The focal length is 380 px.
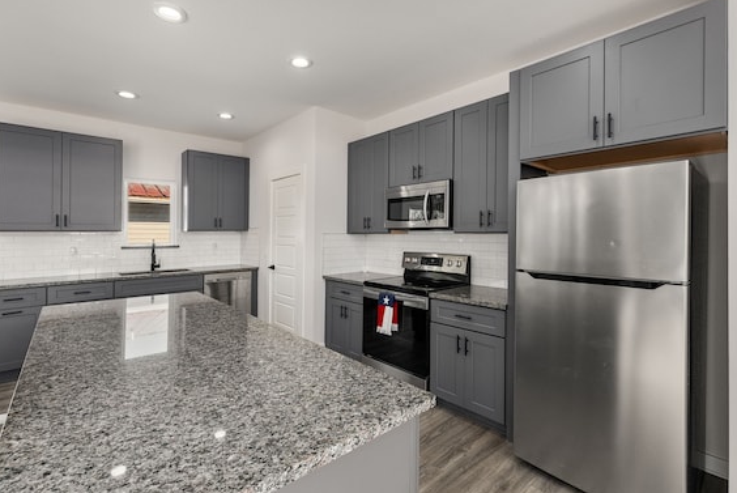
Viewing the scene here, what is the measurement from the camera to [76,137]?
150 inches

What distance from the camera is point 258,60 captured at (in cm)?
285

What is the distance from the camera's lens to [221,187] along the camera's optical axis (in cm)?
481

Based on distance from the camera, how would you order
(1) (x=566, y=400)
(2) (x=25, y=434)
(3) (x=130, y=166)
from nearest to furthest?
1. (2) (x=25, y=434)
2. (1) (x=566, y=400)
3. (3) (x=130, y=166)

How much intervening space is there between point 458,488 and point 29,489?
1.98 metres

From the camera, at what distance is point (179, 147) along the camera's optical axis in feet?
15.7

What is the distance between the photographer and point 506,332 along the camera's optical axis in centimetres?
249

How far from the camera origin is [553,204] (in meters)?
2.08

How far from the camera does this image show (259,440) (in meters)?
0.81

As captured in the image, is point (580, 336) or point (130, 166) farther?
point (130, 166)

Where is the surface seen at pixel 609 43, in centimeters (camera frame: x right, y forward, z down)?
(132, 207, -111)

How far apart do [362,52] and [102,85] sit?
2362 millimetres

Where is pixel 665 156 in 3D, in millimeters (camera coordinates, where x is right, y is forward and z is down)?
(1809, 2306, -550)

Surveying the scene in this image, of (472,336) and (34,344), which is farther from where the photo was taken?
(472,336)

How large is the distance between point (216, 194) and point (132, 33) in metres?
2.47

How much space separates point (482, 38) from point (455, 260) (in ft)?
5.75

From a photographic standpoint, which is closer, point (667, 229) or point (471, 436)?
point (667, 229)

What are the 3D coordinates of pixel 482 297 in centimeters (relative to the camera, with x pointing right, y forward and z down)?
(83, 273, 37)

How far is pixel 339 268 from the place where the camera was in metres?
4.13

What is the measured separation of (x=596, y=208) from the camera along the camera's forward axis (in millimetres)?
1906

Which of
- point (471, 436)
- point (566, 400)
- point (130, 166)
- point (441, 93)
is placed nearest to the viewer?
point (566, 400)

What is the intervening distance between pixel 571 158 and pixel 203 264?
442 cm

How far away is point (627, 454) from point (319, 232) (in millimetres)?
2968
